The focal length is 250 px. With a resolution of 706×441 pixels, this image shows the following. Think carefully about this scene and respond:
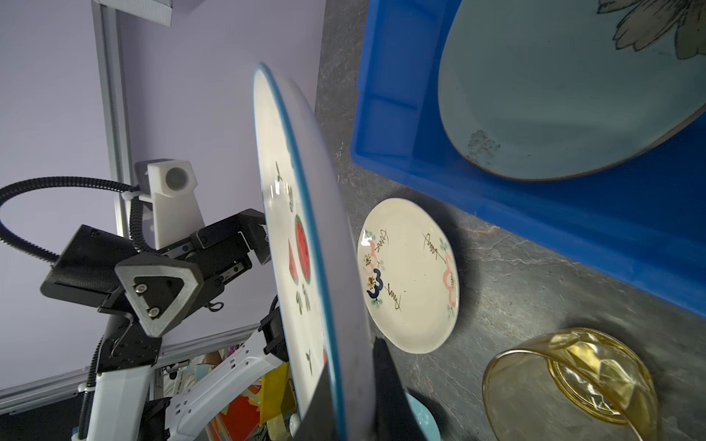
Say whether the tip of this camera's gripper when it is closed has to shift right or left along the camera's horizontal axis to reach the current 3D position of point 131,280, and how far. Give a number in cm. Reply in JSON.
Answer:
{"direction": "left", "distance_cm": 18.2}

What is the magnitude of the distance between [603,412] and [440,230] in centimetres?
18.2

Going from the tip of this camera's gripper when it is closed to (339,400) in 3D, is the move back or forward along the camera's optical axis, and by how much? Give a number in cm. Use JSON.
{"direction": "back", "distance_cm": 3.9}

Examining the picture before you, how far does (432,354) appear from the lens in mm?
334

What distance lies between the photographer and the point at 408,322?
35.6cm

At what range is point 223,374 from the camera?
0.439 metres

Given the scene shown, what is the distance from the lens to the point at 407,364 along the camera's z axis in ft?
1.227

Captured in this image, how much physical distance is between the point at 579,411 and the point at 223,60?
737 millimetres

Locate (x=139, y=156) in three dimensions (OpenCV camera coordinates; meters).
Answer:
(-0.453, -0.110, 0.515)

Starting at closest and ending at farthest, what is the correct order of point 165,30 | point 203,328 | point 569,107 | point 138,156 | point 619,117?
point 619,117 → point 569,107 → point 165,30 → point 138,156 → point 203,328

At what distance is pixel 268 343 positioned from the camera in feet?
1.478

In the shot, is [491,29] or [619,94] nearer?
[619,94]

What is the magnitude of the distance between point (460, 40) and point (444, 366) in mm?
354

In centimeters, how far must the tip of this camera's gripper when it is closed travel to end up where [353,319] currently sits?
4.6

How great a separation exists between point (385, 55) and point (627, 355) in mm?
321

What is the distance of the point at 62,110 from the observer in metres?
0.440

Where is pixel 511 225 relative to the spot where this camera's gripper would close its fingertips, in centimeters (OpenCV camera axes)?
(9.6, -4.3, 5.8)

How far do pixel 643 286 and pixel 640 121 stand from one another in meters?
0.108

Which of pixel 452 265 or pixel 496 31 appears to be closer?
pixel 496 31

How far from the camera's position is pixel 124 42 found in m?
0.450

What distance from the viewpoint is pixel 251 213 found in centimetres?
30.1

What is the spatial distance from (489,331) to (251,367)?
0.389 meters

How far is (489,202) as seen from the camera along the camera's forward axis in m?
0.164

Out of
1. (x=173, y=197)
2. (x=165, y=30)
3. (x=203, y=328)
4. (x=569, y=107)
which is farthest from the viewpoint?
(x=203, y=328)

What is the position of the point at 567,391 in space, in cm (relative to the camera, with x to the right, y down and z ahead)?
(17.7, 14.1, 20.8)

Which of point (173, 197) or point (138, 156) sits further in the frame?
point (138, 156)

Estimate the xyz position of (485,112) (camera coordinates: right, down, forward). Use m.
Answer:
(0.122, -0.089, 0.236)
